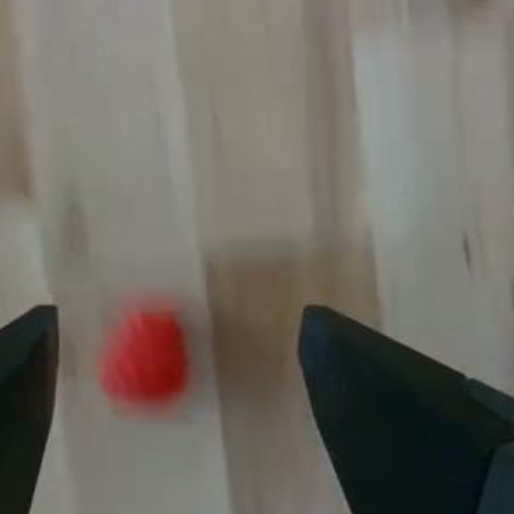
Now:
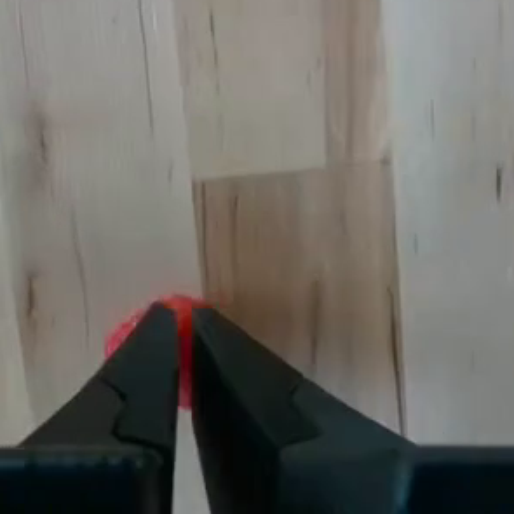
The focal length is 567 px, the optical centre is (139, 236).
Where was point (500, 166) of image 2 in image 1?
[467, 235]
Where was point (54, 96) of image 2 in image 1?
[87, 178]
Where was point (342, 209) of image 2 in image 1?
[329, 275]
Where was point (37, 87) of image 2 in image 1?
[73, 171]
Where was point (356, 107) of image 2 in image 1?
[339, 188]
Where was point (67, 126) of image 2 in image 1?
[96, 202]
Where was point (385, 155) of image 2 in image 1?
[367, 227]
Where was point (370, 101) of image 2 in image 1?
[350, 184]
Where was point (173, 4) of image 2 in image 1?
[184, 105]
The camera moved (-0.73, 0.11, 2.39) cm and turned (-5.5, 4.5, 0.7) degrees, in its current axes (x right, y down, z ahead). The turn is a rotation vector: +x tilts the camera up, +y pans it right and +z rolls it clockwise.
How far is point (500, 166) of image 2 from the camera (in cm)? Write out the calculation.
In image 1: (467, 235)
Lens distortion: small
With the camera's turn undone = (467, 235) rotated by (5.5, -4.5, -0.7) degrees = (411, 178)
Shift in x = 411 − 500 = -89 px
Pixels from centre = 411 − 139 = 272 px
Depth = (focal length × move right − pixels from centre × move ahead) ÷ shift = (567 × (-0.73) − 272 × 2.39) ÷ (-89) = (-413.91 − 650.08) ÷ (-89) = -1063.99 ÷ (-89) = 12.0 cm
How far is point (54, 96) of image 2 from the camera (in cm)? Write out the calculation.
In image 1: (87, 178)
Lens distortion: small
With the camera's turn undone = (87, 178) rotated by (5.5, -4.5, -0.7) degrees = (39, 122)
Shift in y = 122 − 96 = 26 px
Pixels from centre = 122 − 236 = -114 px
Depth = (focal length × move down − pixels from centre × move ahead) ÷ shift = (567 × 0.11 − (-114) × 2.39) ÷ 26 = (62.37 − (-272.46)) ÷ 26 = 334.83 ÷ 26 = 12.9 cm
